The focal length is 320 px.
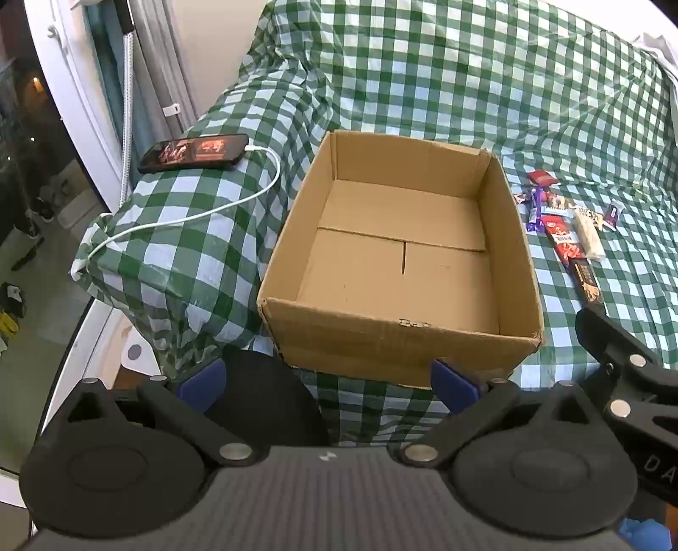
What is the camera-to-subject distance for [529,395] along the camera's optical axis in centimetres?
8.1

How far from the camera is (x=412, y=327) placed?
268 millimetres

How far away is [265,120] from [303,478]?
549 mm

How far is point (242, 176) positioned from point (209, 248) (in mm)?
127

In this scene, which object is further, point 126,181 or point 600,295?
point 126,181

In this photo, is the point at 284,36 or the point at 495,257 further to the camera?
the point at 284,36

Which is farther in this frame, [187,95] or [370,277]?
[187,95]

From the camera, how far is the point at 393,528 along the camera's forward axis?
39mm

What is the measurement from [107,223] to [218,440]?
14.94 inches

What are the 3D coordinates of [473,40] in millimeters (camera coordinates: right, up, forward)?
(339, 575, 522)

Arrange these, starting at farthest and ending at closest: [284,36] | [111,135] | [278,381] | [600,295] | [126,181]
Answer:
1. [111,135]
2. [126,181]
3. [284,36]
4. [600,295]
5. [278,381]

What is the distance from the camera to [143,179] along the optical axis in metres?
0.363

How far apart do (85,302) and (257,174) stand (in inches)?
36.24

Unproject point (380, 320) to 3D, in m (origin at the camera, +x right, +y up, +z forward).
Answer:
(0.044, -0.033, 0.269)

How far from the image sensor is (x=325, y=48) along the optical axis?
0.597 m

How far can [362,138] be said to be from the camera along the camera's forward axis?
0.481 metres

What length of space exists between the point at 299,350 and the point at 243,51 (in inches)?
37.49

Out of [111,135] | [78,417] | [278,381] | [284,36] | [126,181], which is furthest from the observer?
[111,135]

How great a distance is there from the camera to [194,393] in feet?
0.337

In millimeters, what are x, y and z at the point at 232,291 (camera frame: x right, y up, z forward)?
(-112, -10, 352)

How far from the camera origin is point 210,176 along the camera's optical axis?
37.1 cm

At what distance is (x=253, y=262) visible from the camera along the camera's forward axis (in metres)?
0.399

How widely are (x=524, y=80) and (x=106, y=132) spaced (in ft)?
4.088
